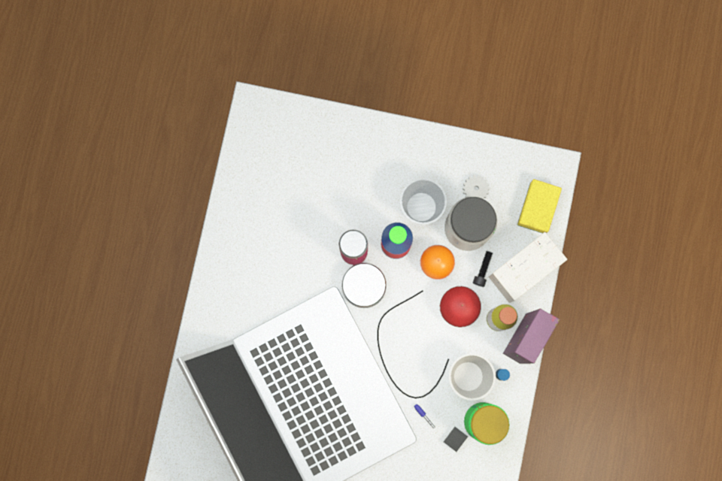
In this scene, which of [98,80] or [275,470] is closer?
[275,470]

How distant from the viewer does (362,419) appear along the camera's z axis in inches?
80.79

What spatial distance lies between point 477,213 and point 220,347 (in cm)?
53.0

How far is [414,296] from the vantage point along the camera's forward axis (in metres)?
2.086

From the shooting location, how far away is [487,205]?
6.500 feet

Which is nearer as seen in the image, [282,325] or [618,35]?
[282,325]

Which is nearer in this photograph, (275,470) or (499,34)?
(275,470)

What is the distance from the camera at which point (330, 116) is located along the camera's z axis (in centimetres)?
213.3

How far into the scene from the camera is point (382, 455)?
2.044 m

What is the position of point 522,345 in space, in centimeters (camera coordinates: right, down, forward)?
(28.0, 18.2, 189.9)

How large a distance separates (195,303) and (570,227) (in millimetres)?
1213

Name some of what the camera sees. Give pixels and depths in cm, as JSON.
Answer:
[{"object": "bottle", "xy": [396, 240], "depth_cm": 195.1}, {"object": "sponge", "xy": [539, 206], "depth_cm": 207.0}]

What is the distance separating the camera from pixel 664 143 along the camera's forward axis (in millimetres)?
2943

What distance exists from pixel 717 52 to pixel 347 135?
52.73 inches

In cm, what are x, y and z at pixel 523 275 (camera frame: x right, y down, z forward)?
(29.7, 6.4, 201.1)

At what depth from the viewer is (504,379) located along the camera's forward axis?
79.69 inches

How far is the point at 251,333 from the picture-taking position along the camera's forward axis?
2072 millimetres

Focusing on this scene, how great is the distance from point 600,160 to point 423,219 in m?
1.000
